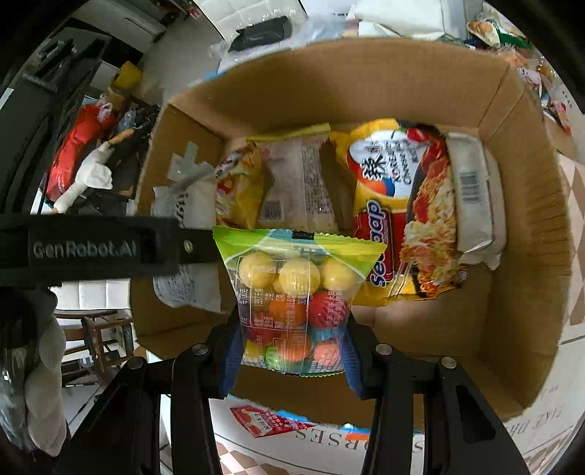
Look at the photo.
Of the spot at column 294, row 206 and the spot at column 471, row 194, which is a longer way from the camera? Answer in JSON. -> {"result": "spot at column 294, row 206"}
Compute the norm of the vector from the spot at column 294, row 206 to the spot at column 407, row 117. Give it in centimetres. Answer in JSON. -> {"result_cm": 15.4}
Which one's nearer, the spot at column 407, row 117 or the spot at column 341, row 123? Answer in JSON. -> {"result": "spot at column 407, row 117"}
